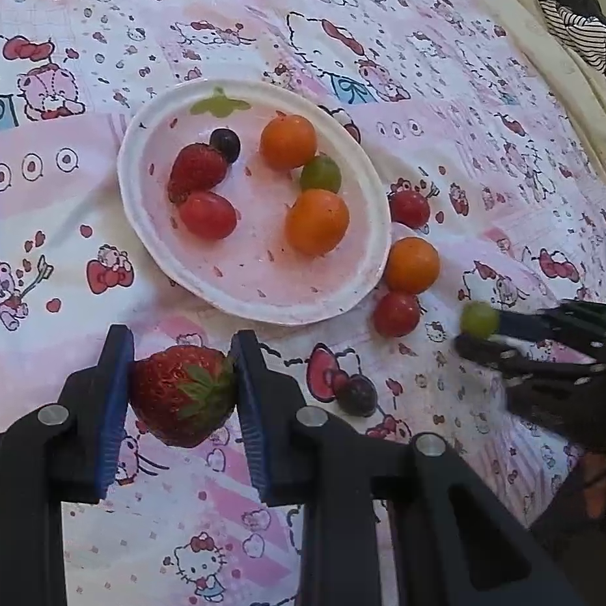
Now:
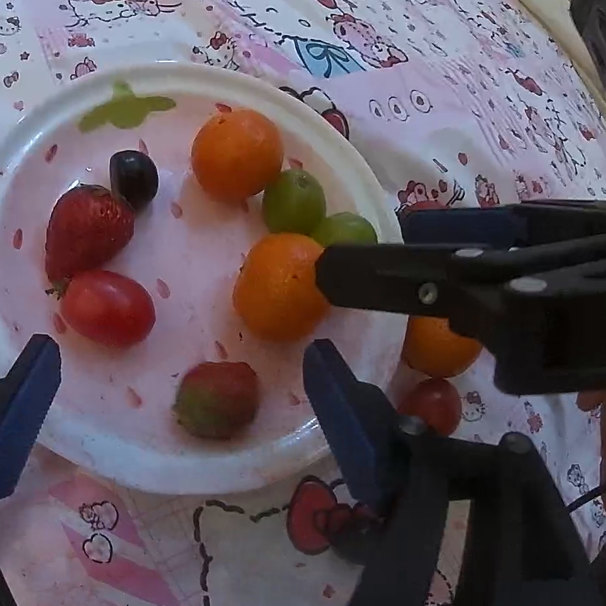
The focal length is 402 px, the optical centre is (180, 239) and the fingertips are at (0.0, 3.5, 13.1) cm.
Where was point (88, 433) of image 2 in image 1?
[196, 279]
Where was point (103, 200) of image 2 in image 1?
[212, 152]
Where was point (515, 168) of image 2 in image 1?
[483, 182]
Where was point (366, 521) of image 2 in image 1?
[359, 381]
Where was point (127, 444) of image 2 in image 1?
[217, 290]
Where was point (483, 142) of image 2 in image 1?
[460, 161]
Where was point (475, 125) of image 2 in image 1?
[454, 149]
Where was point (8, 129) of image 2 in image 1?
[146, 103]
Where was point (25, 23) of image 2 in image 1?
[148, 34]
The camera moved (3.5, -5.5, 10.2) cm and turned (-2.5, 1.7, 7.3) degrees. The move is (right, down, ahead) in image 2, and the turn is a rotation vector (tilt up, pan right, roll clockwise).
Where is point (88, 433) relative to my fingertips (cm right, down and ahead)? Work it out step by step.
In image 1: (196, 279)
Lens distortion: too large to triangulate
Depth ≈ 12.3 cm
Right of the camera ≈ -3.1 cm
Down from the camera ≈ 6.6 cm
Offset = (right, down, depth) − fingertips = (-3.1, 6.6, 12.3) − (0.0, 3.5, 13.1) = (-3.1, 3.1, -0.8) cm
Would closing now pinch that exact spot? no
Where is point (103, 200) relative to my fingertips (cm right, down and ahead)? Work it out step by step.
In image 1: (212, 152)
Lens distortion: small
Without the rotation = (212, 152) rotated by (2.5, -1.7, -7.3) degrees = (188, 131)
Disparity in x = 188 − 103 = 85 px
Pixels from centre = 188 − 180 = 8 px
Depth = (focal length × move right − pixels from centre × move ahead) / disparity = (402 × 3.5 − 8 × 10.2) / 85 = (1407 − 81.6) / 85 = 1325.4 / 85 = 15.6 cm
Right of the camera = (x − centre x) × depth / focal length = (103 − 180) × 15.6 / 402 = -3.0 cm
Down from the camera = (y − centre y) × depth / focal length = (200 − 239) × 15.6 / 402 = -1.5 cm
Offset = (right, down, depth) − fingertips = (-3.0, -1.5, 15.6) − (0.0, 3.5, 13.1) = (-3.0, -5.0, 2.5) cm
Would closing now pinch that exact spot? no
